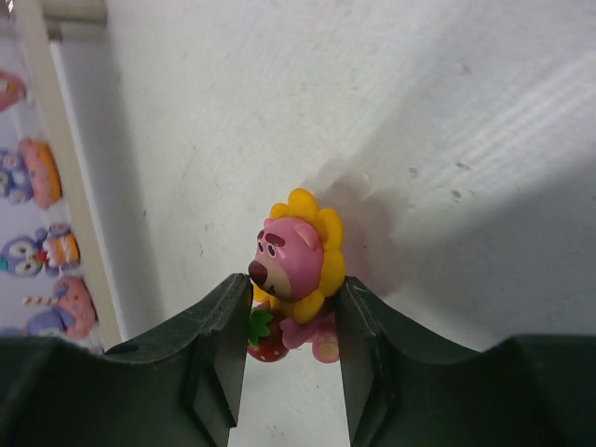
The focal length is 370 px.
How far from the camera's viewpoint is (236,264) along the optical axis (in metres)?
0.252

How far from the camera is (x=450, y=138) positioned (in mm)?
121

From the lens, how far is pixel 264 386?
0.269m

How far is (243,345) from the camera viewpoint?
0.121 metres

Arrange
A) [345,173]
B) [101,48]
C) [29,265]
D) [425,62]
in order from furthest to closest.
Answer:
[101,48]
[29,265]
[345,173]
[425,62]

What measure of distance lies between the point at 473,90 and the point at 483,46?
0.041ft

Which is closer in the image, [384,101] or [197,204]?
[384,101]

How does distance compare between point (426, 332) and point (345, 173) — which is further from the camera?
point (345, 173)

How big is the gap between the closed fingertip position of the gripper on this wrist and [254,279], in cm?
1.6

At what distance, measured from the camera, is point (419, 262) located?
14.1 centimetres

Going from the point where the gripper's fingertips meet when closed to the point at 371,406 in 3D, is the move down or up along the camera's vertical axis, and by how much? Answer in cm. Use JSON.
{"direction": "down", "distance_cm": 1.9}

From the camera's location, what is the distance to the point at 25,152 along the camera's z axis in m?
0.297

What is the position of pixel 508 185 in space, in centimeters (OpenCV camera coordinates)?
(6.5, -1.1, 11.0)

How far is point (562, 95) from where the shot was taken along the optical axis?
0.312 ft

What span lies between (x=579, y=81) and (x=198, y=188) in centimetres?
22.4

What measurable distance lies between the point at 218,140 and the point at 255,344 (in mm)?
136

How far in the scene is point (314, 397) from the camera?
22.2cm

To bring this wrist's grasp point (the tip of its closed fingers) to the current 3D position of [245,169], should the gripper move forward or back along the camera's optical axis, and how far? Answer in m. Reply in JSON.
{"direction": "forward", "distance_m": 0.065}

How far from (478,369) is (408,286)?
0.115 metres

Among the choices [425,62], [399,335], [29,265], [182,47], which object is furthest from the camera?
[29,265]

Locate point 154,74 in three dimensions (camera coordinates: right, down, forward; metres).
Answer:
(-0.106, -0.110, 0.272)

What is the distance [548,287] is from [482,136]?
0.050 m

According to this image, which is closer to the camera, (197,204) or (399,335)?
(399,335)

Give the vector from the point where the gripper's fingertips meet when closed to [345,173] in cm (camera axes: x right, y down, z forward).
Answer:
(2.4, -4.0, 1.0)

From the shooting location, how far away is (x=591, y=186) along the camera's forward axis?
0.313ft

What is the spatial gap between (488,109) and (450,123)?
0.49 inches

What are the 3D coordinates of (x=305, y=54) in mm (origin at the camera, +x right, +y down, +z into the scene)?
(4, -73, 158)
